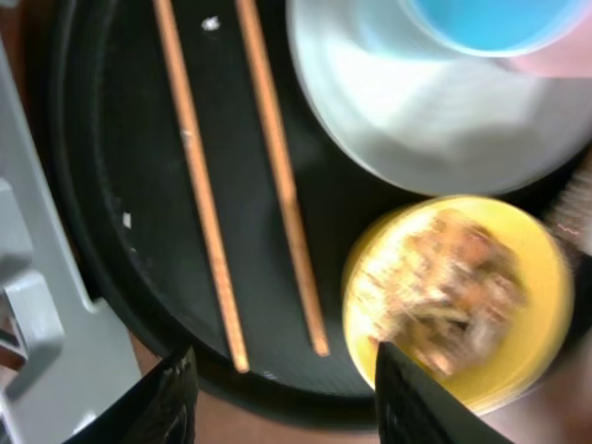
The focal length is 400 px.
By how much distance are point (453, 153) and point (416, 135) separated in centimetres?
2.6

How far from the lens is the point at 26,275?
0.526 feet

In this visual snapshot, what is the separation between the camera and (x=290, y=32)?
19.5 cm

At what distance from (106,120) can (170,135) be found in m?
0.033

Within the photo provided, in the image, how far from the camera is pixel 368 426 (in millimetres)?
255

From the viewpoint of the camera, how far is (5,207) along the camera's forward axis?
0.157m

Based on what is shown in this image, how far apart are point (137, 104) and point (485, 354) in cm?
24.2

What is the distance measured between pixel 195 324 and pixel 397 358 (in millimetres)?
179

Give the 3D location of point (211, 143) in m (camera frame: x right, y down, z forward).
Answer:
(-0.046, -0.043, 0.219)

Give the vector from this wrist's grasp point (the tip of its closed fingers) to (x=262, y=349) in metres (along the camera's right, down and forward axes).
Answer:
(-0.019, 0.046, 0.154)

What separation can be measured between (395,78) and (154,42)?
130mm

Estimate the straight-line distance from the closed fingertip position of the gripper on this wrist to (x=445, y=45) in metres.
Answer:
0.122

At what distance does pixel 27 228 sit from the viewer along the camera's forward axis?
0.166 meters

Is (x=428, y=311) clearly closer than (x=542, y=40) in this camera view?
No

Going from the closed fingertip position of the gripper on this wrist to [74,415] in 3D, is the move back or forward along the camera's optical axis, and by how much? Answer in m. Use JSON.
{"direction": "forward", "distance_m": 0.076}

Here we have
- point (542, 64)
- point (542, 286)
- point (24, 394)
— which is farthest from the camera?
point (542, 286)

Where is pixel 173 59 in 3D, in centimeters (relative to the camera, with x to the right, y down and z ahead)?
(-6.4, -8.4, 20.6)

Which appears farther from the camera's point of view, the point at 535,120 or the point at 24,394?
the point at 535,120

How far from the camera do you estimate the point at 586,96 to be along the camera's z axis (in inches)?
9.12

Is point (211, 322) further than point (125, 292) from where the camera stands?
Yes

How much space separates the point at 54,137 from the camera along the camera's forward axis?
0.628 feet

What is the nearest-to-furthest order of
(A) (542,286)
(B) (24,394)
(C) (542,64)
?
1. (B) (24,394)
2. (C) (542,64)
3. (A) (542,286)

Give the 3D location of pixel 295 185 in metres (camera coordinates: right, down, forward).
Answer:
(-0.001, -0.021, 0.231)

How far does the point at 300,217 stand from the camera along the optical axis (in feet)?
0.774

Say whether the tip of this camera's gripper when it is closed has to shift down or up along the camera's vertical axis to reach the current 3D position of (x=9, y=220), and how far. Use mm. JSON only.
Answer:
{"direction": "up", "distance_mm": 35}

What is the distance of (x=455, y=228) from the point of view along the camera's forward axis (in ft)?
0.763

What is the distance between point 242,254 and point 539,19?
0.581 ft
